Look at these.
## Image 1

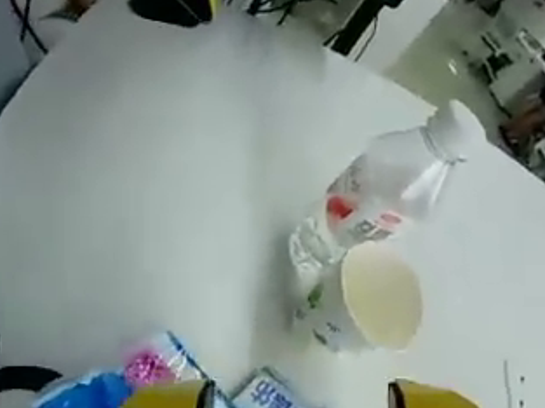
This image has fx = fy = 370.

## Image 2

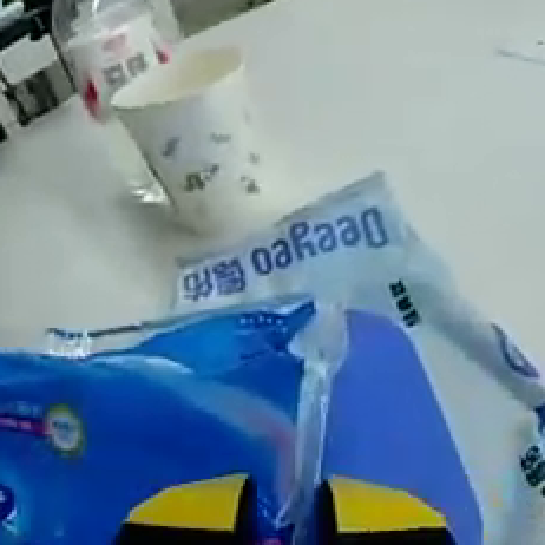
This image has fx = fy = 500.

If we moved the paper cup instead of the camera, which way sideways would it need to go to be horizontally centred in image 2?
right

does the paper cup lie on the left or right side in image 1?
right

